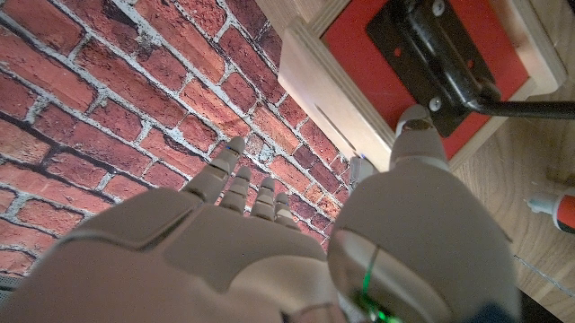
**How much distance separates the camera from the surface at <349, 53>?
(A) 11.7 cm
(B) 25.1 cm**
(A)

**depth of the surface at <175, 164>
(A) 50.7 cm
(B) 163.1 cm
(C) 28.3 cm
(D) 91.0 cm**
(A)

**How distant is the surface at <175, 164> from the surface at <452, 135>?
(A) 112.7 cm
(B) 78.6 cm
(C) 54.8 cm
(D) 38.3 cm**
(C)

